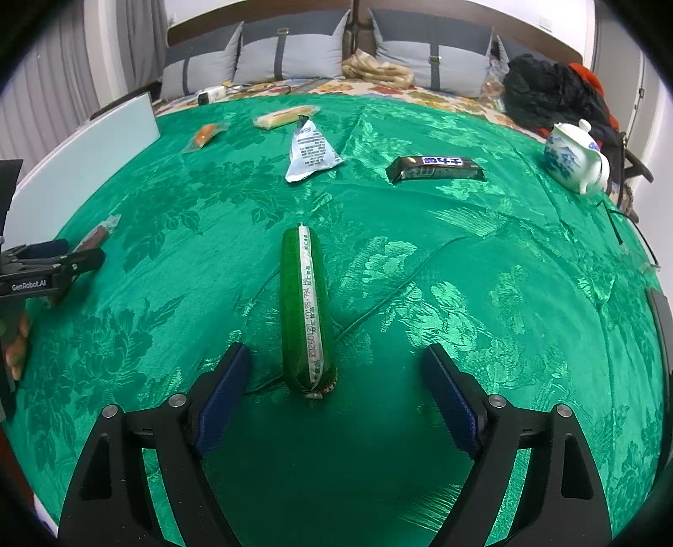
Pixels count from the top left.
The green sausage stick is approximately 0.02 metres in width.
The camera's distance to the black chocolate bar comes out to 0.20 metres.
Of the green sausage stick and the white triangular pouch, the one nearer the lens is the green sausage stick.
